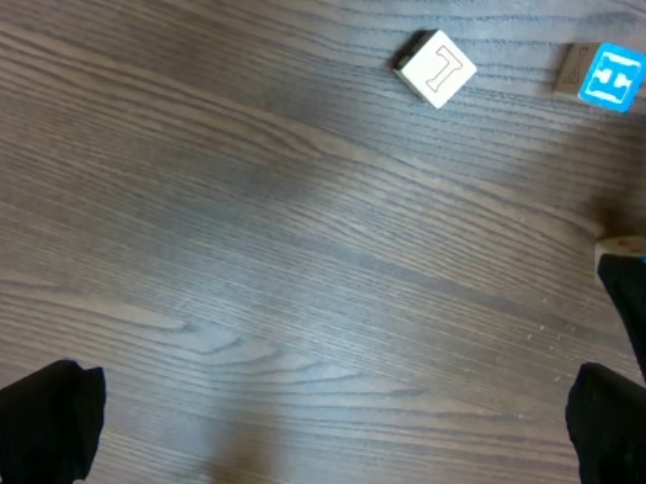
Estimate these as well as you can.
> If the white cube located at 436,69 slid straight toward the gripper, which way would it move across this image, left or right?
left
> With the camera turned upside down around its lens axis, which side of the white cube located at 436,69 would the bright blue printed cube located at 604,69 be on, left or right?
left
> Would a small pan to the right move the bright blue printed cube located at 604,69 closer to the edge of the picture?
no
